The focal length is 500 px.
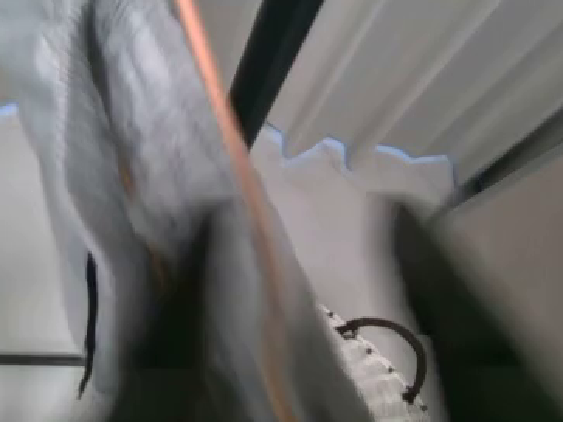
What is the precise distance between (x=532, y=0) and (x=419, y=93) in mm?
295

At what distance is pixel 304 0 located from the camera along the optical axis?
17.9 cm

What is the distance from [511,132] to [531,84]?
176 mm

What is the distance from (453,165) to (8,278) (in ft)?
4.356

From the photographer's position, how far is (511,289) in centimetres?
125.1

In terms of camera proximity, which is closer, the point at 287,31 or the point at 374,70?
the point at 287,31

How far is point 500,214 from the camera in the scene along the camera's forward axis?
4.286 ft

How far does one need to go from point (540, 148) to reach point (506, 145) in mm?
173

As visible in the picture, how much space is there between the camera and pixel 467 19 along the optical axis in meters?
1.024

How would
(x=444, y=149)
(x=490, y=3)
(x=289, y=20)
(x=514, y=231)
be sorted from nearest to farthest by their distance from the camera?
(x=289, y=20) < (x=490, y=3) < (x=514, y=231) < (x=444, y=149)

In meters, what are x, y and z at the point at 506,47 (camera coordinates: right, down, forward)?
(0.499, -0.365, 1.136)

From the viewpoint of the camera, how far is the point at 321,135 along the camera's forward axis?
4.438ft

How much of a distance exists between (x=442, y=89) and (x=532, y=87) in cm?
23.8

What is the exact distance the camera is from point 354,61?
3.579 ft

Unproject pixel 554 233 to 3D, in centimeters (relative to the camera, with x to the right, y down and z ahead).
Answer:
(62.0, 5.1, 115.7)

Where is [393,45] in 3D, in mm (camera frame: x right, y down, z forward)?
(236, -353, 1086)

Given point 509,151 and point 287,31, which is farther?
point 509,151

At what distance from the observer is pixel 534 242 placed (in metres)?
1.205

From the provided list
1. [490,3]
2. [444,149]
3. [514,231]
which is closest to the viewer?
[490,3]

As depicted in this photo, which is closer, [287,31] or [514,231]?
[287,31]

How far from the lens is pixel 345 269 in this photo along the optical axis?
4.435 feet

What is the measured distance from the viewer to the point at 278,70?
212 mm

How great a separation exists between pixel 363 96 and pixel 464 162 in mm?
547
